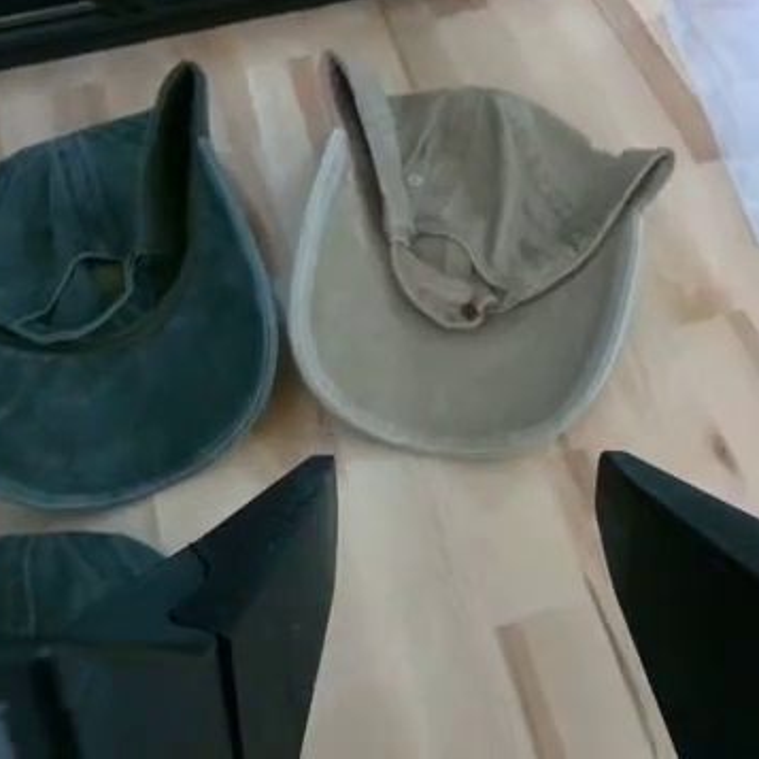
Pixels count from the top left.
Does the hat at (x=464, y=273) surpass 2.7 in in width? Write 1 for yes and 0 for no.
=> 1
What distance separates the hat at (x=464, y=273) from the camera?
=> approximately 14.6 in
